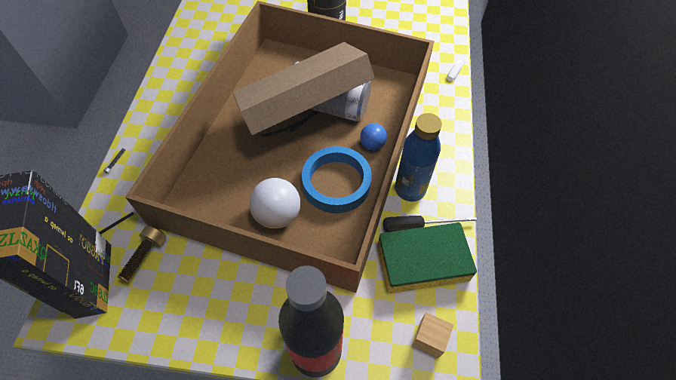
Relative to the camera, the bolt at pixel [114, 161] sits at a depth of 656 millimeters.
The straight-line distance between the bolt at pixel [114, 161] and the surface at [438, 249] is 479 millimeters.
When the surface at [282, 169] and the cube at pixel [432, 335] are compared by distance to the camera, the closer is the cube at pixel [432, 335].
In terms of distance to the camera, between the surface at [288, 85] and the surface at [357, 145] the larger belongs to the surface at [357, 145].
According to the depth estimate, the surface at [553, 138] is 1048 millimeters from the camera.
